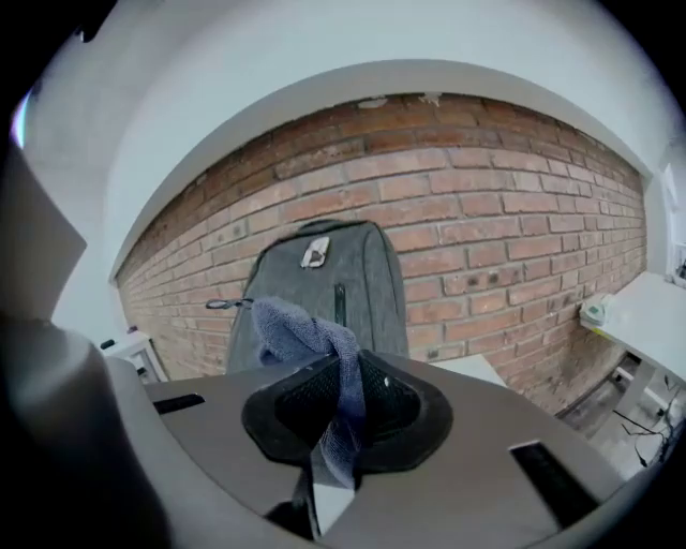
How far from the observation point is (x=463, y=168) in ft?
0.953

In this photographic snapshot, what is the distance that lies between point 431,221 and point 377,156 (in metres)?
0.192

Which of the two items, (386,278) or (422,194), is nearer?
(386,278)

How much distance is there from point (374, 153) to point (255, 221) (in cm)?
35.2

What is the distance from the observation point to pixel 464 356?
0.354 m

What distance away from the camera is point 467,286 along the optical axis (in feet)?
1.087

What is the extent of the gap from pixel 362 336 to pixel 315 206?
314 millimetres

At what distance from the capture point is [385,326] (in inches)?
7.29

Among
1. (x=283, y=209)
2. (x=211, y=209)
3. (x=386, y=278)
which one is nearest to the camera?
(x=386, y=278)

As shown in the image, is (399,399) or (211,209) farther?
(211,209)

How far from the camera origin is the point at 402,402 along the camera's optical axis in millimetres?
64

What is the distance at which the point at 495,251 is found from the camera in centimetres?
30.6

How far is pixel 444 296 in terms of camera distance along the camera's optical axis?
34.5 cm

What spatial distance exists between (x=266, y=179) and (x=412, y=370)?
49.9 centimetres

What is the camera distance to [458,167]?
0.293 metres

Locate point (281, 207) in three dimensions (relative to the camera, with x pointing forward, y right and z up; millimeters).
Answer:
(381, -176, 167)

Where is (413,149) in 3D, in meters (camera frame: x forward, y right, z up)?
(0.304, 0.144, 0.281)

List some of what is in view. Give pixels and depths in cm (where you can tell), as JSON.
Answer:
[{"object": "backpack", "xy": [354, 280], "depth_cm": 21.2}, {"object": "cloth", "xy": [295, 323]}]
